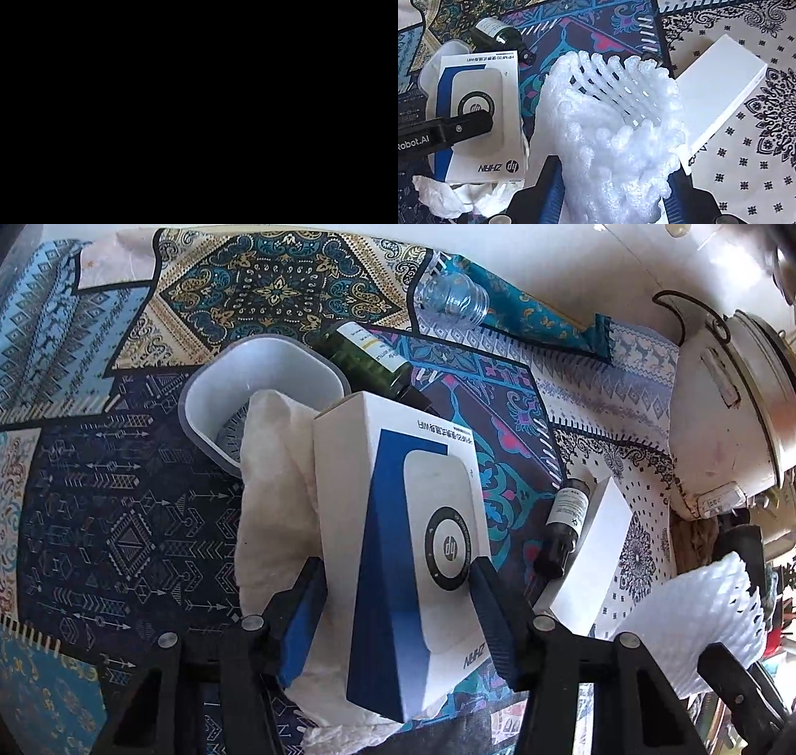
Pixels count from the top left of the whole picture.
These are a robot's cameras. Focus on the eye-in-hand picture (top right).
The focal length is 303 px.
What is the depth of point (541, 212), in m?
0.082
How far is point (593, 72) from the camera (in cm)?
14.1
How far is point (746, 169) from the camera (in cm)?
20.5
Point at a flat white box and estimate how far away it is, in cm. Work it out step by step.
Pixel: (721, 90)
Edge pixels: (677, 78), (728, 118)
Apparent size = sqrt((728 - 677)**2 + (118 - 78)**2) = 65 px
Actual size ~ 5.2 cm
Depth = focal length * actual size / apparent size = 303 * 5.2 / 65 = 24.2 cm
